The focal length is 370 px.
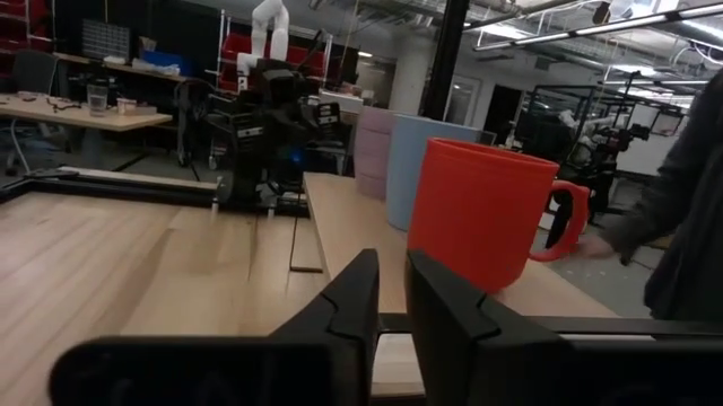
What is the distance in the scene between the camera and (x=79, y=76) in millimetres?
1937

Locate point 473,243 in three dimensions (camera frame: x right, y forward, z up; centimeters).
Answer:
(6.8, 22.8, -2.3)

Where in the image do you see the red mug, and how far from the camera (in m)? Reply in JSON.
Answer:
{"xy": [480, 214], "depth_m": 0.223}

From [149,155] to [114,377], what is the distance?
15.607 feet

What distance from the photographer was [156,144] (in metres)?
4.24

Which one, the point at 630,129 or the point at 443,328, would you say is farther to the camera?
the point at 630,129

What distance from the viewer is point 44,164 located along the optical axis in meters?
2.93

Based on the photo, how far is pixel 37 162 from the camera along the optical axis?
115.52 inches

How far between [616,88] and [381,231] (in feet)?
18.09

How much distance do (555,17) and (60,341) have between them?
555.1 cm

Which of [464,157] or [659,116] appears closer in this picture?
[464,157]

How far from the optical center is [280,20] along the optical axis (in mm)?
2287

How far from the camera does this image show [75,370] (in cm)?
3.4

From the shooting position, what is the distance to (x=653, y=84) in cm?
463.1

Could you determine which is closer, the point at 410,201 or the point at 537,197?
the point at 537,197

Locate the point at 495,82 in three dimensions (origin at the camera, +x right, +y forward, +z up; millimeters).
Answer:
(1764, 4895, 1666)

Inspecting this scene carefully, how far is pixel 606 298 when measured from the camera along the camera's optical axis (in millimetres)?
2456

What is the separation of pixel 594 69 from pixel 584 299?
561.6cm
